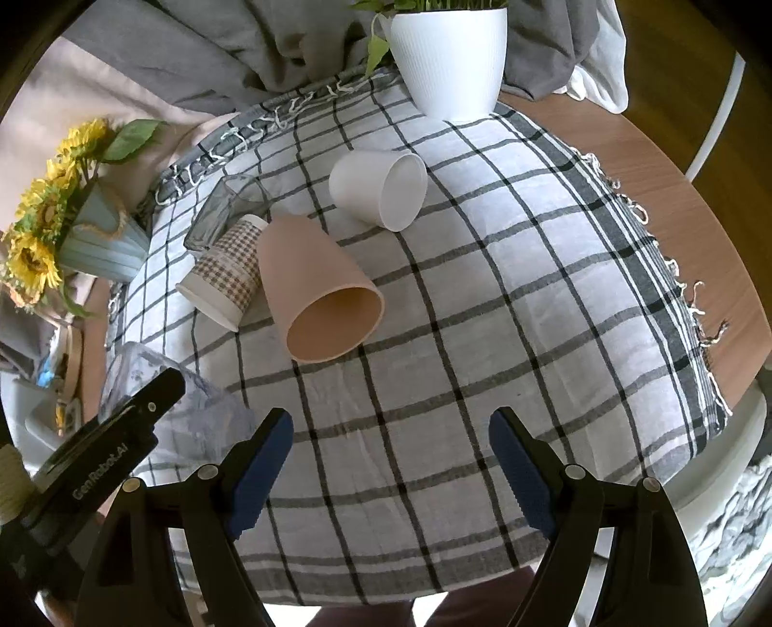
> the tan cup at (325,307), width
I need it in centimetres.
approximately 7 cm
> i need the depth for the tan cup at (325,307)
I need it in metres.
approximately 0.23 m
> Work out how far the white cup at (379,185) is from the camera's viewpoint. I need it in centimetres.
approximately 20 cm
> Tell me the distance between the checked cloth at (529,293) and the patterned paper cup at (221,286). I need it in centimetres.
approximately 25 cm
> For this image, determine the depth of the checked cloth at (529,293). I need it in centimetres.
approximately 21 cm
